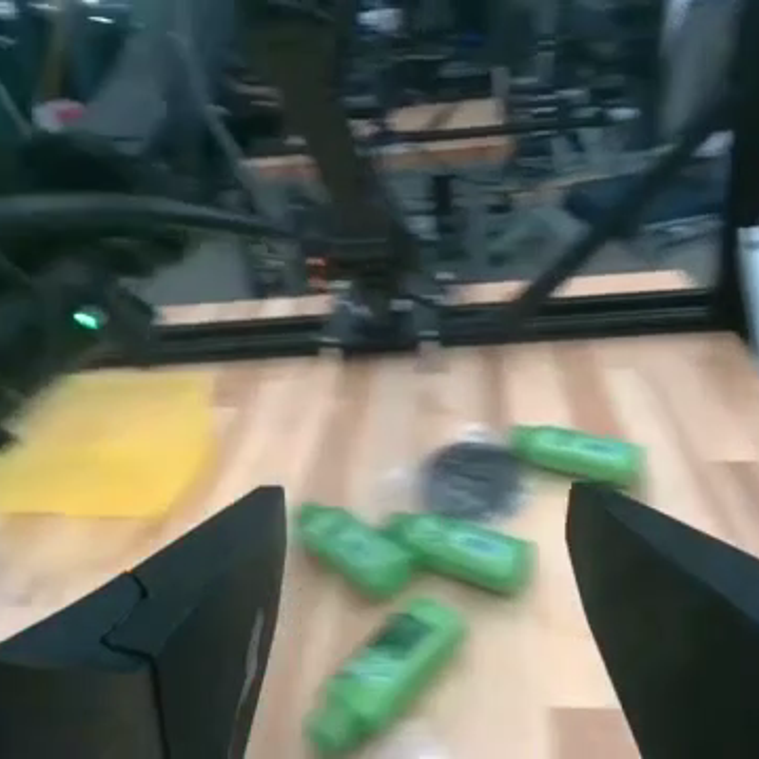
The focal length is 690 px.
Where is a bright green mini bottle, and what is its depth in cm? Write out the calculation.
Position in the image: (338, 538)
Endpoints: (338, 567), (367, 526)
Apparent span = √((367 − 338)² + (567 − 526)²) = 50 px
Actual span ≈ 3.2 cm
Depth = focal length × actual span / apparent span = 690 × 3.2 / 50 = 44.2 cm
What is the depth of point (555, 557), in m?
0.450
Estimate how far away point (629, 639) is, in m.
0.086
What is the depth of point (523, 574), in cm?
42.1
